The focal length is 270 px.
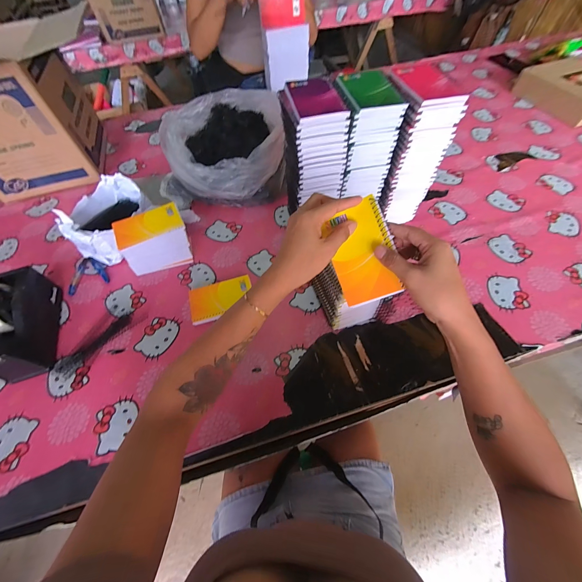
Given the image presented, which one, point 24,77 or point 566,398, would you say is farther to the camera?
point 566,398

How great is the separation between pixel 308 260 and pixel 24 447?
22.46 inches

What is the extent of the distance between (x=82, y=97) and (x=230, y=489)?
119.3 cm

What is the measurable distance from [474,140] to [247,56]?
0.917m

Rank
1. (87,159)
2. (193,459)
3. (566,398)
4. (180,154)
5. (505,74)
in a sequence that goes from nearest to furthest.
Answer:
1. (193,459)
2. (180,154)
3. (87,159)
4. (505,74)
5. (566,398)

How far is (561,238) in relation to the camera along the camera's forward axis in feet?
2.089

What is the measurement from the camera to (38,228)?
0.745 metres

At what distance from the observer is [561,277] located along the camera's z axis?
583mm

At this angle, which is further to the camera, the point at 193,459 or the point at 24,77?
the point at 24,77

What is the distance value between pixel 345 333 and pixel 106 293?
0.533 m

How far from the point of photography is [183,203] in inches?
30.63

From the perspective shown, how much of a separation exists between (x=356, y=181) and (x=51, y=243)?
2.601 feet

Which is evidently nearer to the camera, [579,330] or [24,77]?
[579,330]

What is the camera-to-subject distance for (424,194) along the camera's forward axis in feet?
1.980

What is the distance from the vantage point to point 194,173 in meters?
0.659

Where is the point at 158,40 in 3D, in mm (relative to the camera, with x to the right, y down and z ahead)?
(-815, -1541, 1672)

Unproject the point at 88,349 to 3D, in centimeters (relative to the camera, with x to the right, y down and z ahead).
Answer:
(-40.0, 11.5, 53.5)

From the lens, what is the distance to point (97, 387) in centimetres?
50.0

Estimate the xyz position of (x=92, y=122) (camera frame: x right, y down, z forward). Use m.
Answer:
(-0.654, -0.555, 0.893)

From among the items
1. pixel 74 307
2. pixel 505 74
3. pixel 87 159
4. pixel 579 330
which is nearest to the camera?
pixel 579 330

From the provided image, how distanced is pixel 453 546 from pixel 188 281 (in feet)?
4.563

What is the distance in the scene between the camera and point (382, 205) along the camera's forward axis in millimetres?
625

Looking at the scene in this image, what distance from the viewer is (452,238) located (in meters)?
0.651
